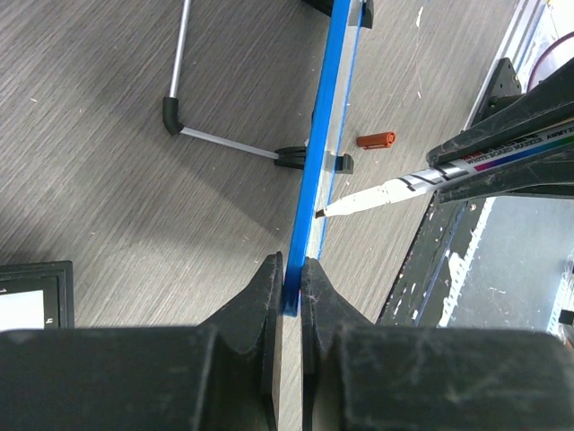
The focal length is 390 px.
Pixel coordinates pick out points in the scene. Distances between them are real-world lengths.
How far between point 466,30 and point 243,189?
405mm

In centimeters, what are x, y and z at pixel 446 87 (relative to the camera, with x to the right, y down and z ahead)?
(20.3, -16.3, 48.8)

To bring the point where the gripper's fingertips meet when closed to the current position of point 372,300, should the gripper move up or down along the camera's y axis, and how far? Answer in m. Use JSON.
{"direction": "down", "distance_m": 0.074}

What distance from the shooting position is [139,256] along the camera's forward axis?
0.886 ft

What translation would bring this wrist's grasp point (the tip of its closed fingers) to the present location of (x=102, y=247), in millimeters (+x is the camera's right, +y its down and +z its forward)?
(-122, 2, 106)

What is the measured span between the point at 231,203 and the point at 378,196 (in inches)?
6.65

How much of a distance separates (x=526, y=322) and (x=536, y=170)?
26.05 inches

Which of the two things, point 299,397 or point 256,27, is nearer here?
point 299,397

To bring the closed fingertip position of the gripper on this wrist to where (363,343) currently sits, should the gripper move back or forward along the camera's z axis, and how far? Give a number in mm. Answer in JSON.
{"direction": "back", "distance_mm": 116}

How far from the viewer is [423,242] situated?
0.472 meters

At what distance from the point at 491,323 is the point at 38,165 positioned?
613 mm

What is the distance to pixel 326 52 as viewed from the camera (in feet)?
0.437

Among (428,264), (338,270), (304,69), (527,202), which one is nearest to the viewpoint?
(304,69)

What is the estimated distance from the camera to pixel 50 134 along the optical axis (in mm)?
235

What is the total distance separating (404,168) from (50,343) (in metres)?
0.443

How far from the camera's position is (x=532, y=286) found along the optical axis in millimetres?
671

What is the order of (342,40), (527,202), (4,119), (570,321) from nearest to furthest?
(342,40), (4,119), (527,202), (570,321)

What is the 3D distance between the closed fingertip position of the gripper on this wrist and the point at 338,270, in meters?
0.246

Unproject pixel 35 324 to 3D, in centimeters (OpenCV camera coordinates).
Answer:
(-14.1, 6.1, 21.8)

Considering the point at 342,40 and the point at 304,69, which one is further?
the point at 304,69

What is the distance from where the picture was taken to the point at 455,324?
520 millimetres

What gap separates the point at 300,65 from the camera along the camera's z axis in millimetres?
346

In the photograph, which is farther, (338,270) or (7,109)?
(338,270)

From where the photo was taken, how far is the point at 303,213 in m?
0.131

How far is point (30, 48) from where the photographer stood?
228 mm

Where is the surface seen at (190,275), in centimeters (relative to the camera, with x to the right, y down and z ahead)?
(-7.2, 4.5, 29.3)

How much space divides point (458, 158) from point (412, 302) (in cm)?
34.1
